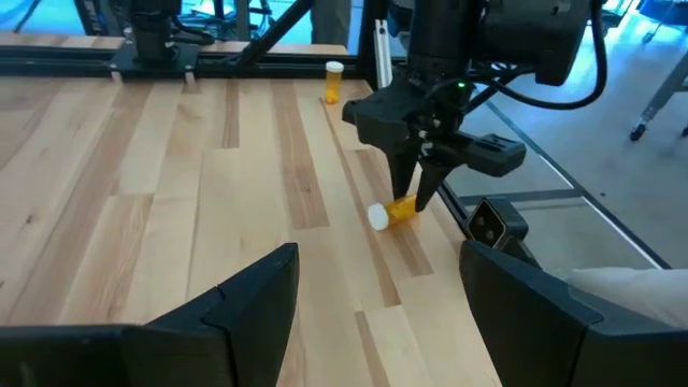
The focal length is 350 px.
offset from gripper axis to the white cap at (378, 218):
2.2 centimeters right / 9.1 centimeters down
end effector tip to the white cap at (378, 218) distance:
25.8 centimeters
